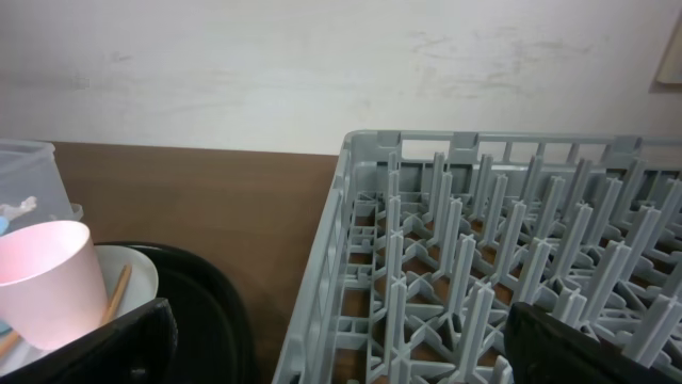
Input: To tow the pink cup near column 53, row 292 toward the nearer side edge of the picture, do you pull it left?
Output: yes
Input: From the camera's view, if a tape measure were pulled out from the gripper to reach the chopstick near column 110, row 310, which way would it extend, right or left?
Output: left
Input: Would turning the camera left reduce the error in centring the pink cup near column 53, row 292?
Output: yes
